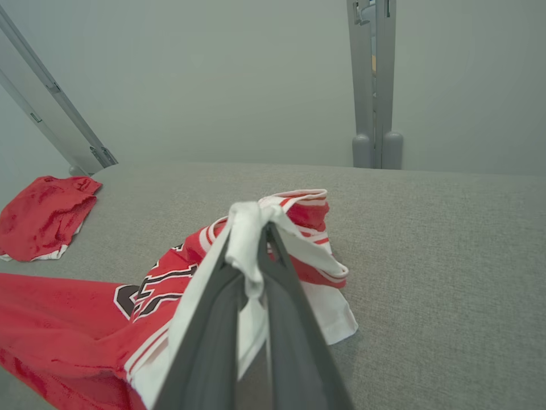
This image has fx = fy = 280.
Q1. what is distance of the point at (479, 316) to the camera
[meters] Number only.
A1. 0.229

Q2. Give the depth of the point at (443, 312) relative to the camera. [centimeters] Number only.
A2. 23.6

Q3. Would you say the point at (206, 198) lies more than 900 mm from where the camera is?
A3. no

